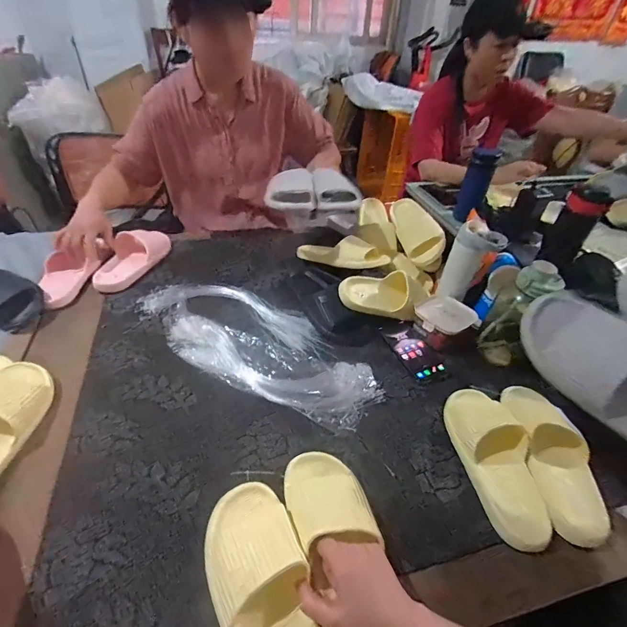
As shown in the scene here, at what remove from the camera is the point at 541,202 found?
0.848 metres

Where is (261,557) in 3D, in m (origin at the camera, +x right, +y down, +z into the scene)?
(-0.060, 0.280, 0.413)

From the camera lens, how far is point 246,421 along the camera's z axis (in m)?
0.593

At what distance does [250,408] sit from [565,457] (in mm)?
496

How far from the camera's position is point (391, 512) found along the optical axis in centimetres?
51.3

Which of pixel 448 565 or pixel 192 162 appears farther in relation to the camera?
pixel 192 162

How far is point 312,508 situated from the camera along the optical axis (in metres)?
0.486

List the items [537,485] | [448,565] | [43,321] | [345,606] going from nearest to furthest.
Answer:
[345,606] < [448,565] < [537,485] < [43,321]

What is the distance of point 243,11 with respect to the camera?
2.460 feet

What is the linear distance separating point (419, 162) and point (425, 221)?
19.39 inches

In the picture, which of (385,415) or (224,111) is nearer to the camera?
(385,415)

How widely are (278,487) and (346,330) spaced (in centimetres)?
38.8

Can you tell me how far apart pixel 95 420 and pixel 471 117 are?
58.70 inches

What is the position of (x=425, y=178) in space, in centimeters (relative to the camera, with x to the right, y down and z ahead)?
(40.8, -49.1, 130.5)

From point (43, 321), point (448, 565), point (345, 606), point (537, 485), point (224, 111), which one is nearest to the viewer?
point (345, 606)

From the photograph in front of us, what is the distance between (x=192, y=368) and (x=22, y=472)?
10.87 inches

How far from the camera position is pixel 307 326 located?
0.784 m

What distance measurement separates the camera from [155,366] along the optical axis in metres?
0.671

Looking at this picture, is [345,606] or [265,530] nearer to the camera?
[345,606]

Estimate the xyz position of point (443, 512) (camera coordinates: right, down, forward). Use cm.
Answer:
(18.6, 28.3, 51.2)

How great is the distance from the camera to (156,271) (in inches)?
34.66

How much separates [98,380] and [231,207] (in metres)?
0.661

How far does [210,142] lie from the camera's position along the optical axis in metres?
1.005
